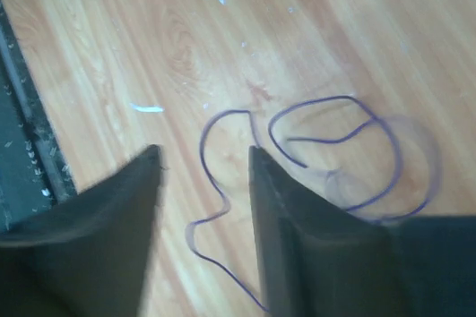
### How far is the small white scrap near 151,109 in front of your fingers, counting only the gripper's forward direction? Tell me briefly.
120 mm more.

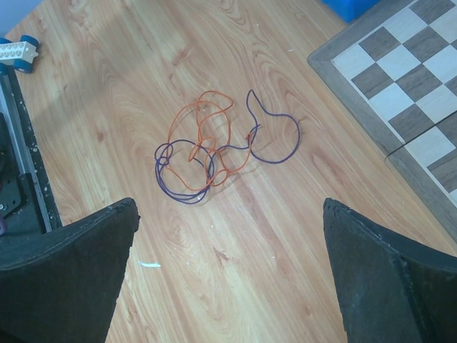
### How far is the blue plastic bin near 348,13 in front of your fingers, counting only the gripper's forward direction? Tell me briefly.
261 mm more.

